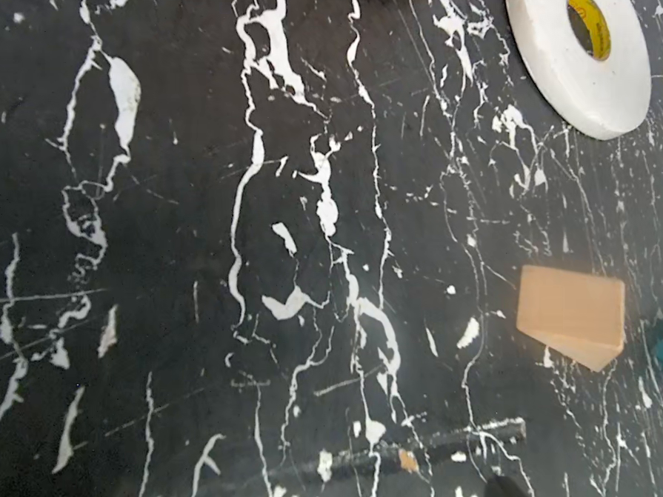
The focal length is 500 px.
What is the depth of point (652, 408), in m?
0.249
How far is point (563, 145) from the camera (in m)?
0.260
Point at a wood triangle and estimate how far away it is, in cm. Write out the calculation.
Pixel: (569, 312)
Edges: (565, 355), (578, 272)
Apparent size = sqrt((578 - 565)^2 + (355 - 272)^2) = 84 px
Physical size: about 3.4 cm
Depth = focal length * physical size / apparent size = 500 * 3.4 / 84 = 20.2 cm
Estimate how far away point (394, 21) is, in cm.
21.6
